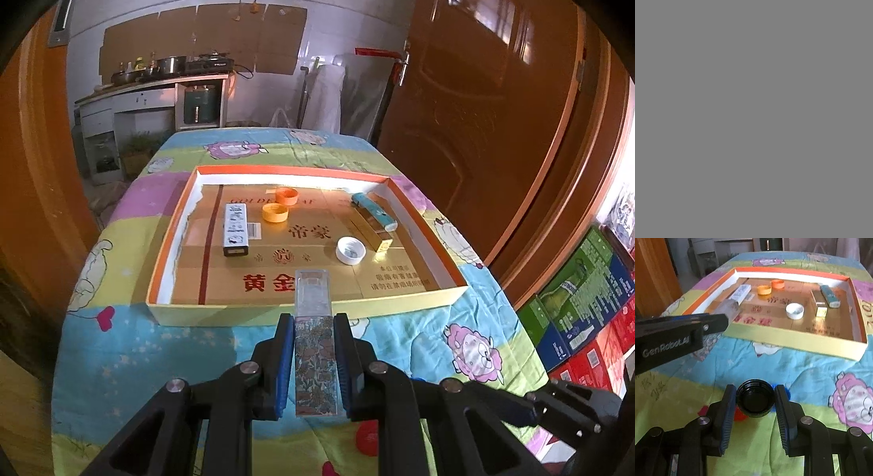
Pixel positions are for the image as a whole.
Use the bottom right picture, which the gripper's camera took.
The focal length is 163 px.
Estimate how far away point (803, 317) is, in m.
0.267
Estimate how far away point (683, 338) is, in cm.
8.9
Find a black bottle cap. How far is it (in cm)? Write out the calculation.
Pixel: (755, 401)
Edges: (755, 378), (755, 417)
Apparent span = 417 − 378 = 39 px
Actual span ≈ 3.0 cm
Distance = focal length × actual span / apparent span = 163 × 3.0 / 39 = 12.5 cm
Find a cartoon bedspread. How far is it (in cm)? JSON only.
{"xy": [812, 372], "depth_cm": 19.4}
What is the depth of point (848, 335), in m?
0.229
